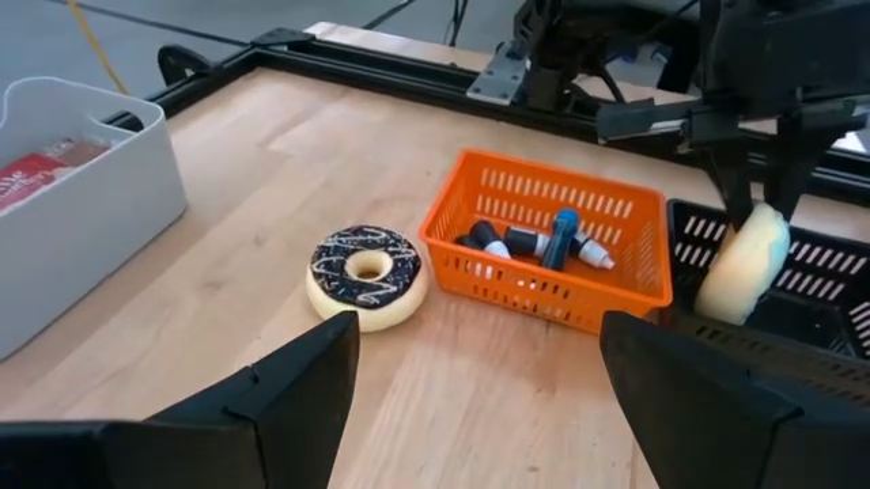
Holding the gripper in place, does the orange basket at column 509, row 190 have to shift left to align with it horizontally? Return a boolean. true
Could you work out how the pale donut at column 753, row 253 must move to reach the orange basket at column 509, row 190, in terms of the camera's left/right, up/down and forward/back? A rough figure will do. 5 inches left, 2 inches up, 4 inches forward
